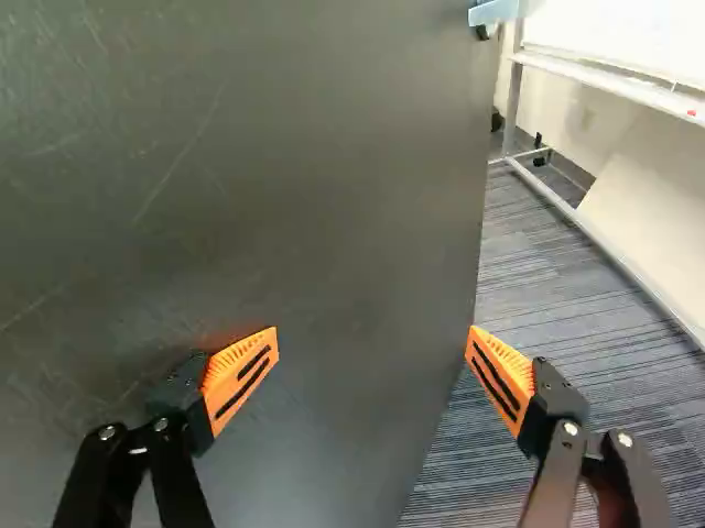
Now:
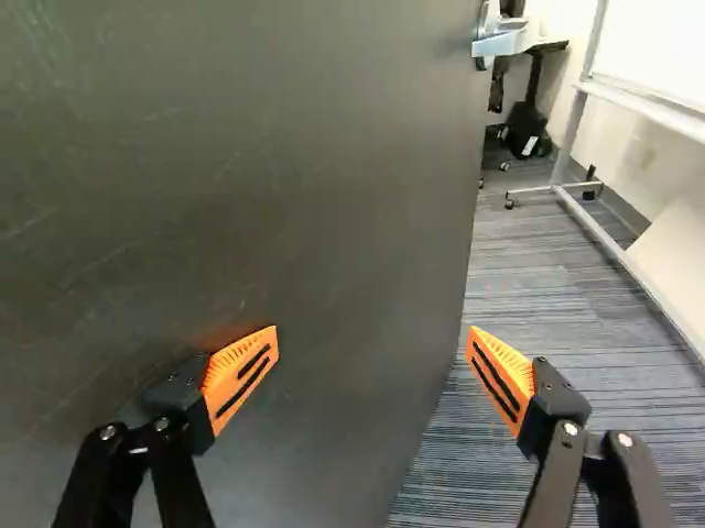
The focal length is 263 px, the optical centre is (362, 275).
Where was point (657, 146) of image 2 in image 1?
[594, 107]
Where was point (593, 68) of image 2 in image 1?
[523, 39]
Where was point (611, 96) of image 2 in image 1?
[545, 64]
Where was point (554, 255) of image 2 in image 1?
[513, 223]
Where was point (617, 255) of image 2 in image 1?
[569, 214]
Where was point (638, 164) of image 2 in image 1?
[578, 126]
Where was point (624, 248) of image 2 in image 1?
[574, 206]
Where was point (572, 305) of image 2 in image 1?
[533, 266]
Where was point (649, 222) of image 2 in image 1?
[594, 178]
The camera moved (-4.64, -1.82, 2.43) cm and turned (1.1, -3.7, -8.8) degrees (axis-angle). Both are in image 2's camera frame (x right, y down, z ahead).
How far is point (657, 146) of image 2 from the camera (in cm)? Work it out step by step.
In image 1: (594, 107)
Lens distortion: too large to triangulate
Depth ≈ 122.1 cm
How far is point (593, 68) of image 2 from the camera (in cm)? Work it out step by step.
In image 1: (523, 39)
Lens distortion: too large to triangulate
Depth ≈ 122.4 cm
